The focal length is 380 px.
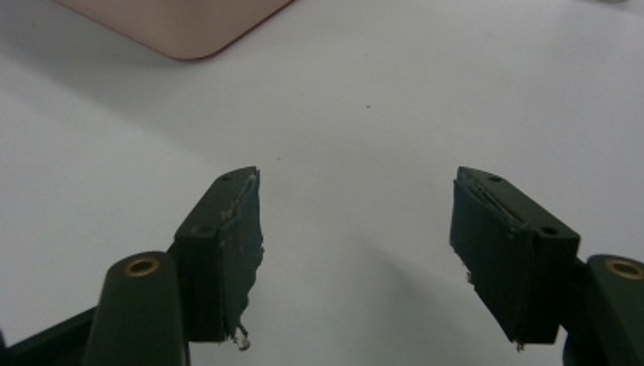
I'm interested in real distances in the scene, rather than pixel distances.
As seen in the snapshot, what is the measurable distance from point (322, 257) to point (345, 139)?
0.183ft

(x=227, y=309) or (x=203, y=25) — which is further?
(x=203, y=25)

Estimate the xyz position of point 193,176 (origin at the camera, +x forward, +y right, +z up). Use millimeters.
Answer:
(150, -51, 3)

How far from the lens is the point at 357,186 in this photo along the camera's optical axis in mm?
147

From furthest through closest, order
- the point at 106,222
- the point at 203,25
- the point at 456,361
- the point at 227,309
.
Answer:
1. the point at 203,25
2. the point at 106,222
3. the point at 456,361
4. the point at 227,309

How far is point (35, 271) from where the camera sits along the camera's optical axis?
12.6 cm

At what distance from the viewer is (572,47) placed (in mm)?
204

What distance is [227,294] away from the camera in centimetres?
7.2

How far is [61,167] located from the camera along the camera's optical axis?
6.01 inches

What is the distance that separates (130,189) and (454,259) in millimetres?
123

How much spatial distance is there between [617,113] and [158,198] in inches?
8.12

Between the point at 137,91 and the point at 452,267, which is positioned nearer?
the point at 452,267

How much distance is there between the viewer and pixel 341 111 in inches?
6.79

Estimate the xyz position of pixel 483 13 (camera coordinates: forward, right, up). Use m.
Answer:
(0.225, 0.099, 0.104)

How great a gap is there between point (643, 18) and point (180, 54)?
0.270 m

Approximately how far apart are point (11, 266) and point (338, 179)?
0.117 m

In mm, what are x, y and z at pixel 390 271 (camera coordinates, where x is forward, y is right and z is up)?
(127, 23, -30)

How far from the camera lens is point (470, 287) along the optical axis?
124mm

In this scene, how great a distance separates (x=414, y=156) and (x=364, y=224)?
0.040 meters

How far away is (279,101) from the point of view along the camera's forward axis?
0.579 feet

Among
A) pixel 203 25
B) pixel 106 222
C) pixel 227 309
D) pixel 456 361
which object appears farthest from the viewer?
pixel 203 25

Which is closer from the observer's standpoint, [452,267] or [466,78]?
[452,267]

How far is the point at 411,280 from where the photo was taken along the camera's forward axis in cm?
12.5
